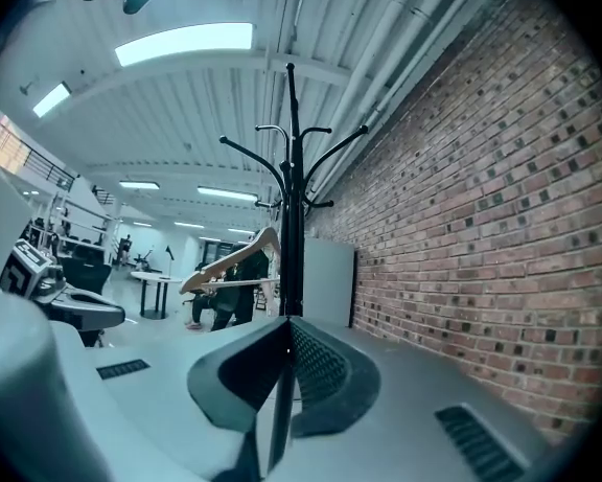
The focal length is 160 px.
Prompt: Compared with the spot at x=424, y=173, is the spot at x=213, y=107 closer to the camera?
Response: Nope.

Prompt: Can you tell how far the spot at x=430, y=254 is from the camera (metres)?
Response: About 0.76 m.

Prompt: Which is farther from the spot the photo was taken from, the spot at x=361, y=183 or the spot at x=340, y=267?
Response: The spot at x=361, y=183.

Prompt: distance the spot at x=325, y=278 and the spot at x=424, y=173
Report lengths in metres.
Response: About 1.07 m.

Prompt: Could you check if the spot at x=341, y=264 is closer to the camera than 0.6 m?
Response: Nope.

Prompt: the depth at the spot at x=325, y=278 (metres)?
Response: About 1.32 m.

